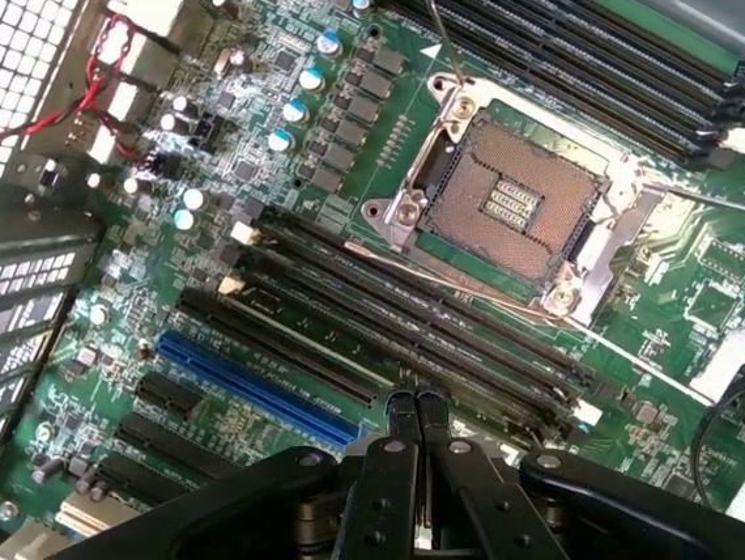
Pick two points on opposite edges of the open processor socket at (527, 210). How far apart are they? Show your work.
Actual size: about 8.4 cm
Endpoints: (420, 153), (613, 255)
Size in the image = sqrt((613 - 420)^2 + (255 - 153)^2) = 218 px
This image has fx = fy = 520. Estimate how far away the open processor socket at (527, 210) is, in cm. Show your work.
Depth = focal length * actual size / size in the image = 520 * 8.4 / 218 = 20.0 cm
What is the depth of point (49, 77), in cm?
17.0
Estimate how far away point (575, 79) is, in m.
0.199
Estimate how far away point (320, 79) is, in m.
0.196
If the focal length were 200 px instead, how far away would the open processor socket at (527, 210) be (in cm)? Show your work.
Depth = focal length * actual size / size in the image = 200 * 8.4 / 218 = 7.7 cm
